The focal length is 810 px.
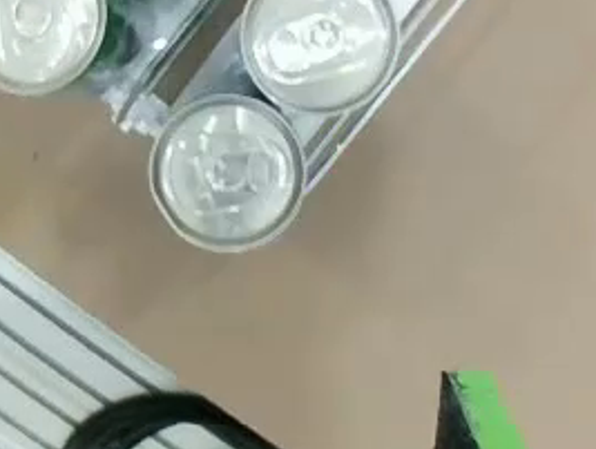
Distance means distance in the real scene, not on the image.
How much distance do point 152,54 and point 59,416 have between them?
1.045 feet

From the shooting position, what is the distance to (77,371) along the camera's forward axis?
1.869ft

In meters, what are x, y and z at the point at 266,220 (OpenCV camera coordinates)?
(-0.010, -0.001, 0.267)

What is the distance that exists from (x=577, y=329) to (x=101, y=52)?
0.302 meters

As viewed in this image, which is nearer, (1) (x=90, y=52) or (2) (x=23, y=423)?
(1) (x=90, y=52)

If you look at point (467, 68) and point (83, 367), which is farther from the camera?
point (83, 367)

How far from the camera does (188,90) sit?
0.387m

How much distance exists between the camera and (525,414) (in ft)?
1.450

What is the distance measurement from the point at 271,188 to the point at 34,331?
358 millimetres

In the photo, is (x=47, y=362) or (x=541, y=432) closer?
(x=541, y=432)

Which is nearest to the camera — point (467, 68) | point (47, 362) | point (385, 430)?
point (467, 68)

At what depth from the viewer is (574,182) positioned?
41.5 centimetres

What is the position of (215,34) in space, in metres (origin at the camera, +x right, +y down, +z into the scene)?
(-0.039, -0.091, 0.382)

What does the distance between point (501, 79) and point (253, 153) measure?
0.623 feet

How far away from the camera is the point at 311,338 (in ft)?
1.394

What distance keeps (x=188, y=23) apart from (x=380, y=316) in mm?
179

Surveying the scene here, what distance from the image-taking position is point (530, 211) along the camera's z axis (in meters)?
0.417

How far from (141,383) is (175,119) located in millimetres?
361

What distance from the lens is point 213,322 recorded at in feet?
1.377

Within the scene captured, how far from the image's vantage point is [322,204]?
0.410 metres

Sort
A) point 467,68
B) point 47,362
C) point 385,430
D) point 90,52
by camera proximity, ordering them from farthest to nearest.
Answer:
point 47,362 → point 385,430 → point 467,68 → point 90,52

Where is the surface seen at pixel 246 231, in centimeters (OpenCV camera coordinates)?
(-1.7, 0.2, 26.7)

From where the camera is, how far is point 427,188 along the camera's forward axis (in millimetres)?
411
